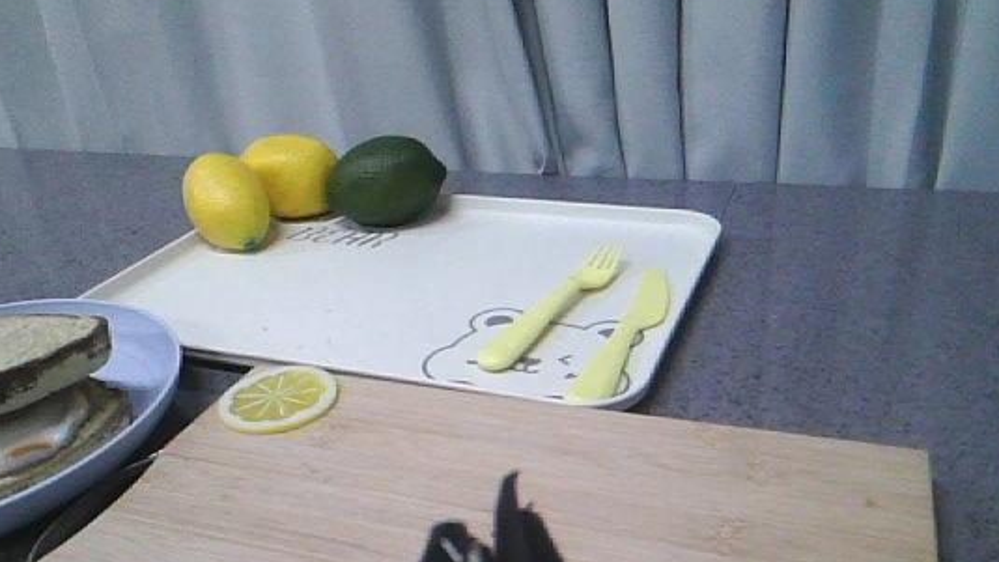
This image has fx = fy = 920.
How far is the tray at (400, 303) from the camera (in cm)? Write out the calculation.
Physical span ≈ 37.5 cm
Opposite edges: (120, 272), (682, 311)
Apparent span = √((682 - 120)² + (311 - 272)²) = 563 px
Depth = focal length · physical span / apparent span = 920 · 37.5 / 563 = 61.3 cm
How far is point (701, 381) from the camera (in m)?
0.48
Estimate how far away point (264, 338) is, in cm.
55.0
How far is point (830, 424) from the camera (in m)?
0.43
